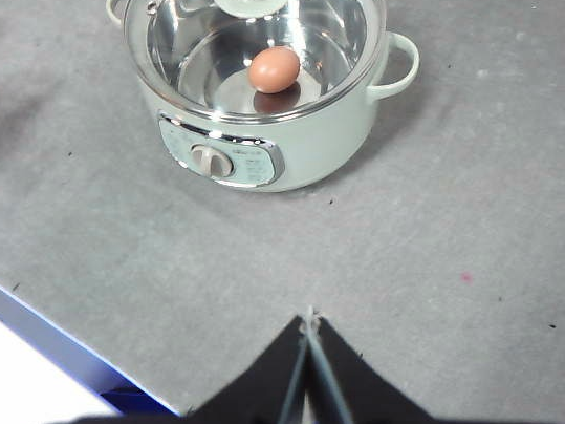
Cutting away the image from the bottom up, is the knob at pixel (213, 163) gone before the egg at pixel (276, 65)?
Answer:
yes
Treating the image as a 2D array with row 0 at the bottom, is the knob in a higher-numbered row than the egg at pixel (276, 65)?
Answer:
no
